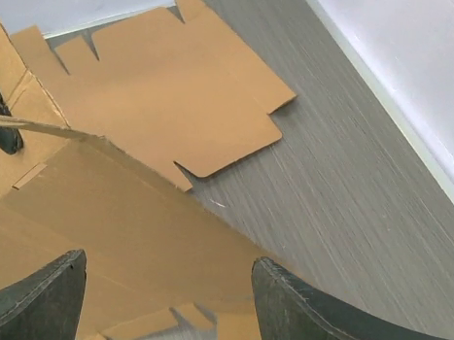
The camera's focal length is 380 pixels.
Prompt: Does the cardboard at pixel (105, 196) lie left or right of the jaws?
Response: That's left.

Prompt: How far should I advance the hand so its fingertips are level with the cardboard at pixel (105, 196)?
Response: Around 62 mm forward.

